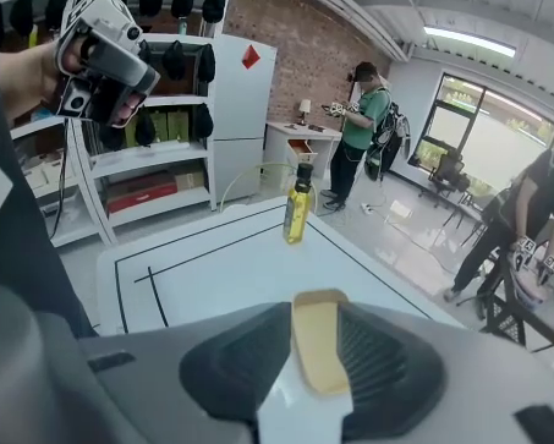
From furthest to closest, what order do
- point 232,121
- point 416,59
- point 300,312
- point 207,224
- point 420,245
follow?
point 416,59 → point 420,245 → point 232,121 → point 207,224 → point 300,312

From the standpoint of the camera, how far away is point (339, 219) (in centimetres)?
196.0

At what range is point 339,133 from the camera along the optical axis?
2439 millimetres

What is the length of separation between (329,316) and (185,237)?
0.382 meters

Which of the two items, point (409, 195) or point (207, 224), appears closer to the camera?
point (207, 224)

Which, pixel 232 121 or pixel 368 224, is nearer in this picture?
pixel 232 121

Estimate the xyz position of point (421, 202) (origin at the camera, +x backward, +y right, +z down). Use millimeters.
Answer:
(-2631, 2526, -329)

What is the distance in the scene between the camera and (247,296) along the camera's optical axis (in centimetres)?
35.8

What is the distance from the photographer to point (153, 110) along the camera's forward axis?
4.225ft

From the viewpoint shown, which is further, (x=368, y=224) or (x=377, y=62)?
(x=377, y=62)

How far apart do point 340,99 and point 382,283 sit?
329.8cm

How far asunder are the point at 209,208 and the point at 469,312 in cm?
264.5

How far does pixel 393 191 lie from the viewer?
2793mm

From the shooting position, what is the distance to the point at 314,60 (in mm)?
1998

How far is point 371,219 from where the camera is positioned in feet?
6.670

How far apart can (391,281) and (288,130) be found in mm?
2005

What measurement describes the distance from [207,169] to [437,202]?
3.735 metres

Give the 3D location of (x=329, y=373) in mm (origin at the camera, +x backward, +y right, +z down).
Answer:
(-247, 74, 249)

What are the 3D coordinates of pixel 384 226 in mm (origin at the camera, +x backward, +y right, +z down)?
(-1945, 1263, 70)

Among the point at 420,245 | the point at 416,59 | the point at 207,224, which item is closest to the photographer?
the point at 207,224

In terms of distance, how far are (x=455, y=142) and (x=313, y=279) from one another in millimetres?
4402

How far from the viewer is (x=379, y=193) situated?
261.4 cm

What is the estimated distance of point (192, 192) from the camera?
5.703 feet
